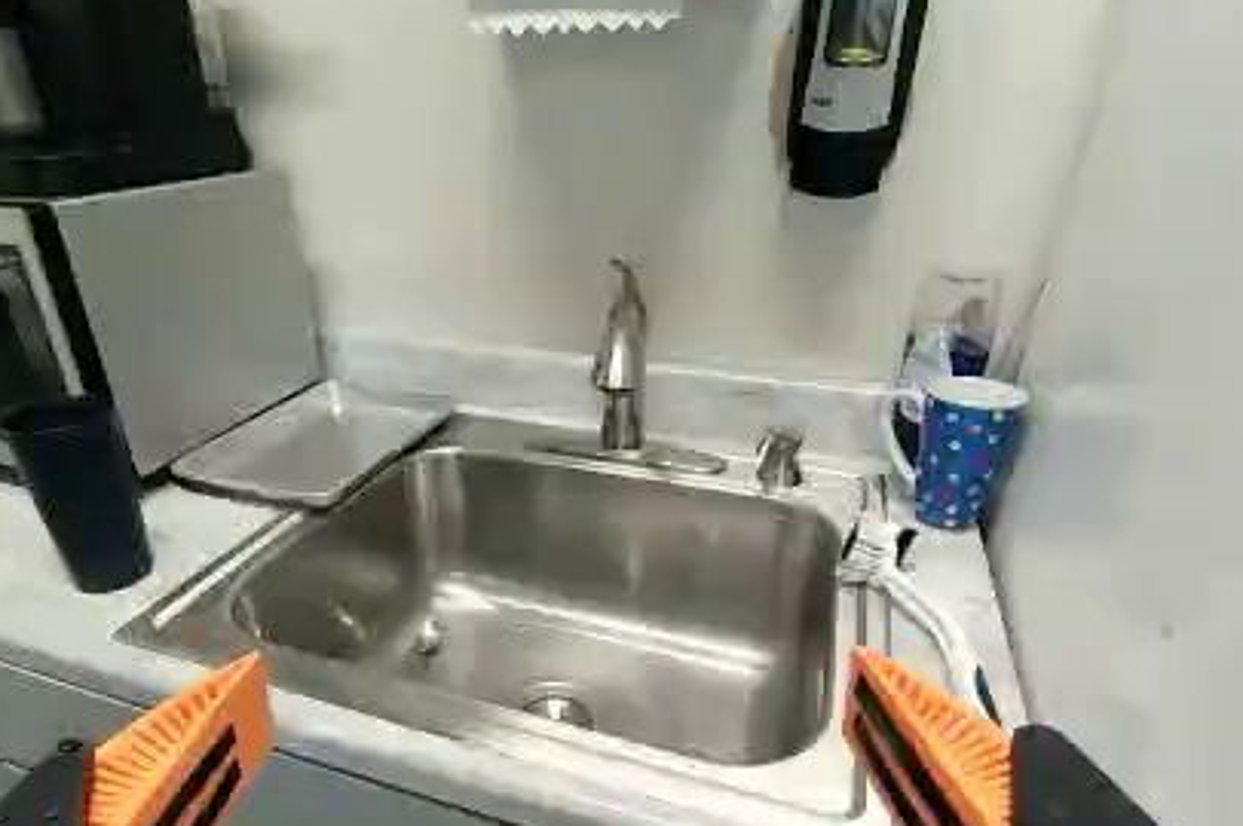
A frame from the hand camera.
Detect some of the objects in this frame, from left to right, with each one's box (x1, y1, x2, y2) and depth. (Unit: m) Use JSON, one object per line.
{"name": "black plastic cup", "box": [0, 398, 153, 593], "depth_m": 0.595}
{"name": "stainless steel sink", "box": [119, 419, 842, 768], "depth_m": 0.962}
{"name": "metal tray", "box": [171, 379, 453, 511], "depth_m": 0.923}
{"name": "silver faucet", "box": [591, 257, 649, 453], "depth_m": 0.828}
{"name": "silver faucet", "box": [756, 425, 805, 493], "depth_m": 0.831}
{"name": "white dish brush", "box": [836, 514, 1001, 722], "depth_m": 0.630}
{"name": "blue patterned mug", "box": [879, 376, 1029, 529], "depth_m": 0.677}
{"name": "clear glass", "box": [906, 269, 1001, 376], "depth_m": 0.759}

